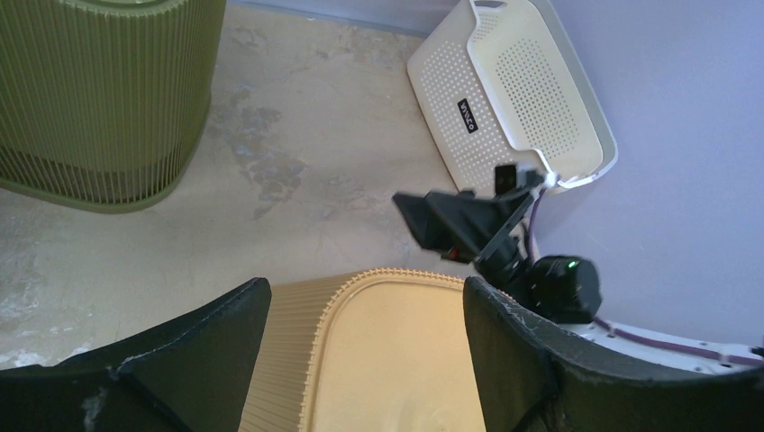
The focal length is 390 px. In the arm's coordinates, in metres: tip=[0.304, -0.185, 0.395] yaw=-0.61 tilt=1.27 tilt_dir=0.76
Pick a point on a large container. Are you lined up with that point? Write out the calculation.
Large container: pixel (107, 60)
Going straight down, the gripper lands at: (204, 339)
Error right in the picture ≈ -0.119 m
Error up in the picture ≈ 0.142 m
Picture right, in the arm's axes = (cos(yaw), sin(yaw)) = (cos(-0.61), sin(-0.61)) = (0.820, -0.573)
Picture up, in the arm's axes = (-sin(yaw), cos(yaw)) = (0.573, 0.820)
Move = error right * picture right + error up * picture up = -0.119 * (0.820, -0.573) + 0.142 * (0.573, 0.820) = (-0.016, 0.185) m
Target = tip + move = (0.304, -0.185) + (-0.016, 0.185) = (0.288, 0.000) m
Length of the move = sqrt((-0.016)^2 + 0.185^2) = 0.186 m
Lined up (within 0.02 m)? 0.186 >= 0.02, so no
